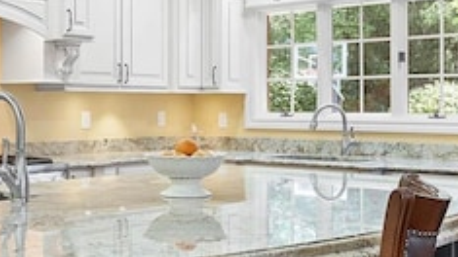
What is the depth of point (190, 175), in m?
2.773
